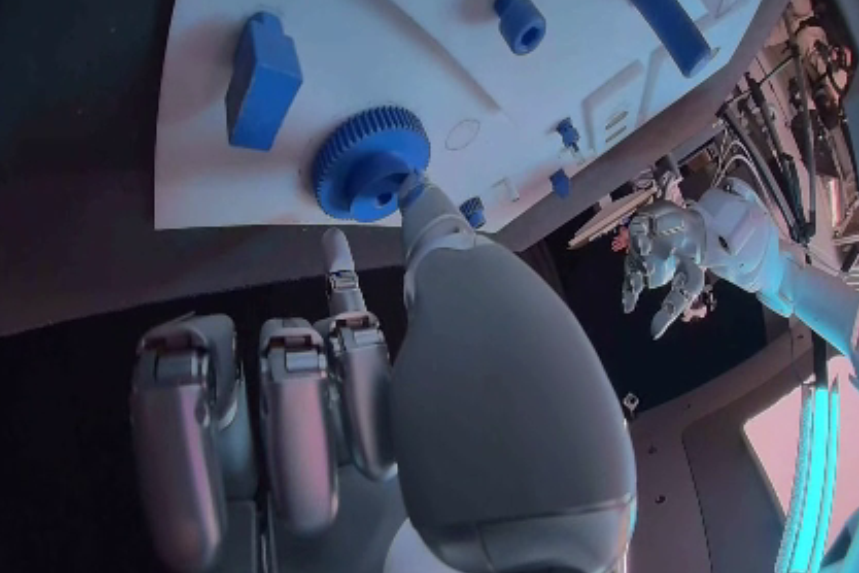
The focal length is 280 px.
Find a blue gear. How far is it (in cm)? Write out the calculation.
Pixel: (359, 170)
Opposite edges: (333, 214), (406, 110)
Size in the image = sqrt((406 - 333)^2 + (214 - 110)^2) = 127 px
True size: about 5.4 cm
Distance from the camera = focal length * true size / size in the image = 280 * 5.4 / 127 = 11.9 cm
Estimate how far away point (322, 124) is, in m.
0.10
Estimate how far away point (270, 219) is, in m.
0.14
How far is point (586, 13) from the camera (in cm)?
8.1
